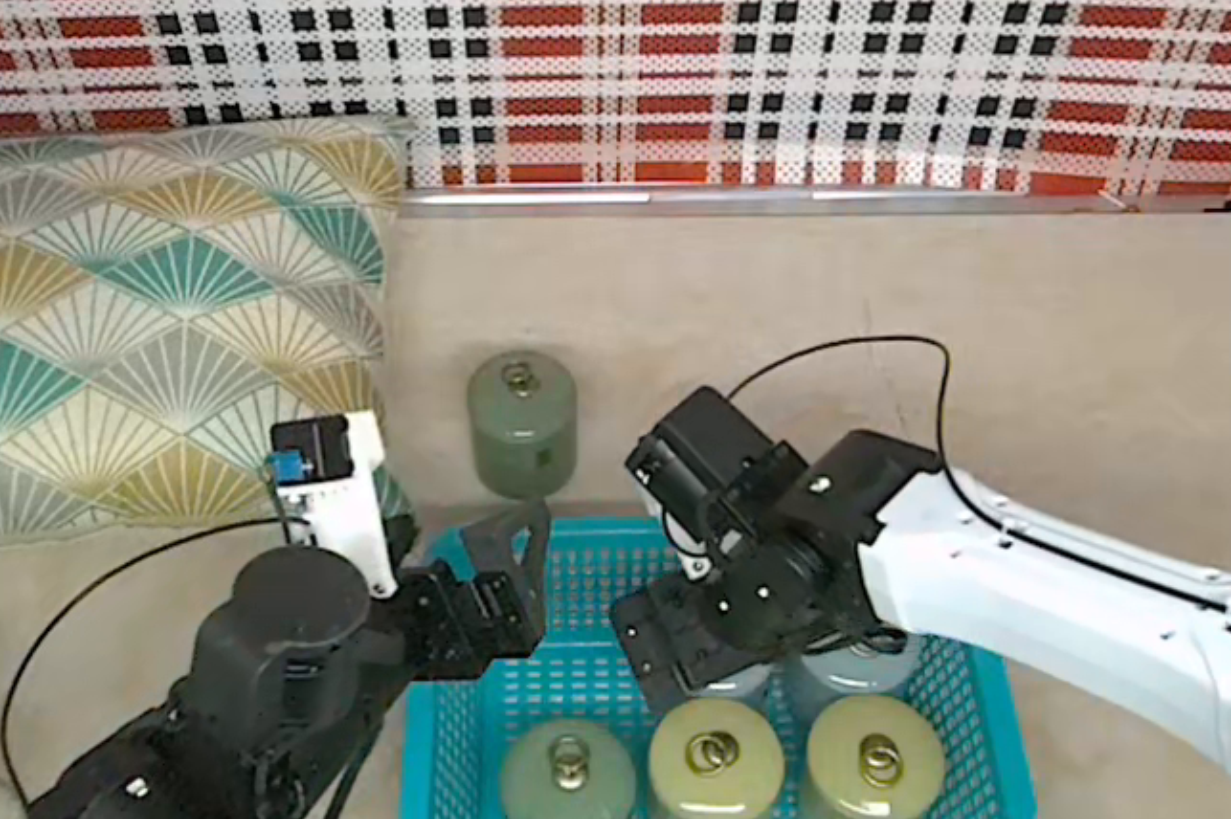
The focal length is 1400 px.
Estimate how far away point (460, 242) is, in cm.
125.8
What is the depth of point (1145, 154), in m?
1.252
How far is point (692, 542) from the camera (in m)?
0.721
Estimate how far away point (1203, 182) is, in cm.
125.7
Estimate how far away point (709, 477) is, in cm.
69.7
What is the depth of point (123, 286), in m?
0.959
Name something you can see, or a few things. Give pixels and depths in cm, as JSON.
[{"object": "geometric fan pattern pillow", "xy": [69, 339], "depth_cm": 93.4}]
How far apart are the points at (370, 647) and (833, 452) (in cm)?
24.3
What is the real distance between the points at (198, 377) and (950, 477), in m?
0.517
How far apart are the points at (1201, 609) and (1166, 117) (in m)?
0.819
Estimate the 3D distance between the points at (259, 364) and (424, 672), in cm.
31.2
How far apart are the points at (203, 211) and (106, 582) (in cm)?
39.7
